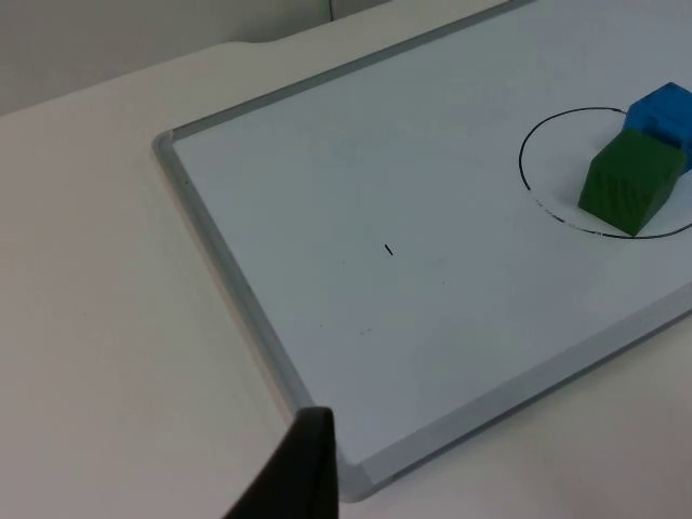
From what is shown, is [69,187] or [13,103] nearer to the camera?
[69,187]

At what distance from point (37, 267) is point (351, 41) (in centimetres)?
38.8

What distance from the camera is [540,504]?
37.7cm

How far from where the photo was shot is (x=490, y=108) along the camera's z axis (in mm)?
603

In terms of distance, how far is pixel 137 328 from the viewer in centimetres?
48.0

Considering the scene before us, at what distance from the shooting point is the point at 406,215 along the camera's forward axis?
527 millimetres

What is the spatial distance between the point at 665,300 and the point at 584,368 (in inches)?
3.25

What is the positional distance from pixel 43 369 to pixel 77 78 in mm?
356

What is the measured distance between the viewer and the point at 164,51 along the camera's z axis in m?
0.713

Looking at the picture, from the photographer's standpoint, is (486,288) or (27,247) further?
(27,247)

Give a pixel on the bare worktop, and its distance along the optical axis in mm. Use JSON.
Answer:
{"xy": [97, 281], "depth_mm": 512}

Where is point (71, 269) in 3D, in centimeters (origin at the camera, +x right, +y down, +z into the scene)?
(-21.8, -0.1, 52.3)

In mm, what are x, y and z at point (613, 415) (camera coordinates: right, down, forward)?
(161, 88, 408)

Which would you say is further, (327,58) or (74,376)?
(327,58)

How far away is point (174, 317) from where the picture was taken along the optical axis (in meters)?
0.484

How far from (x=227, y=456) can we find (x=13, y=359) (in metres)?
0.180

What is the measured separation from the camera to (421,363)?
439 mm

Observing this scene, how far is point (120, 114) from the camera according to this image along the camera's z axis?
2.139 feet
